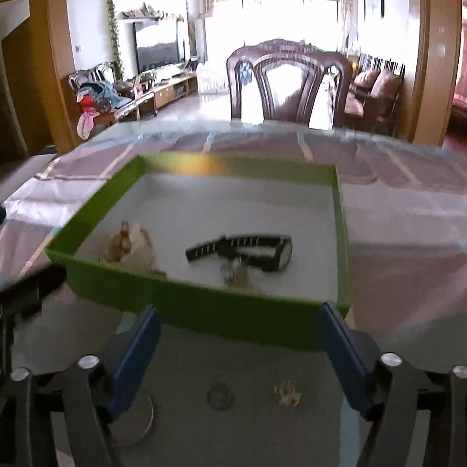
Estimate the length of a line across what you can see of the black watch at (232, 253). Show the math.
Actual size ≈ 11.2 cm
Edge pixels: (185, 253), (291, 253)
Apparent size = 291 − 185 = 106 px
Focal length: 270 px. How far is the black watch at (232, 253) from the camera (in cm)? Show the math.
Depth = focal length × actual size / apparent size = 270 × 11.2 / 106 = 28.5 cm
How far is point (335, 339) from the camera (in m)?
0.091
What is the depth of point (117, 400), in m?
0.061
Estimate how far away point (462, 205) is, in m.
0.356
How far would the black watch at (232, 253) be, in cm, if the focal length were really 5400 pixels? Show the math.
Depth = focal length × actual size / apparent size = 5400 × 11.2 / 106 = 570.6 cm
